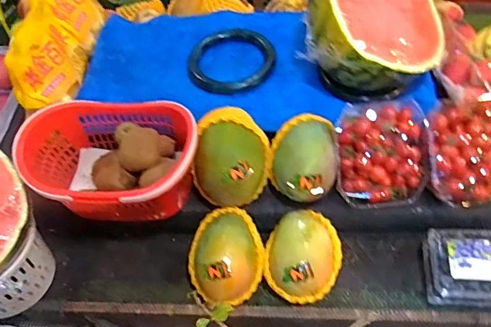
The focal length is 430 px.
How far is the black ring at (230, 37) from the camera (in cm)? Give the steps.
Endpoints: (187, 61), (276, 61)
Actual size ~ 15.7 cm
Size in pixels = 276 - 187 = 89 px
Depth = focal length * actual size / size in pixels = 430 * 15.7 / 89 = 75.9 cm
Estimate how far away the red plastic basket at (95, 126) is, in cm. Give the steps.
Endpoints: (12, 157), (193, 159)
Actual size ~ 29.1 cm
Size in pixels = sqrt((193 - 12)**2 + (159 - 157)**2) = 181 px
Depth = focal length * actual size / size in pixels = 430 * 29.1 / 181 = 69.1 cm
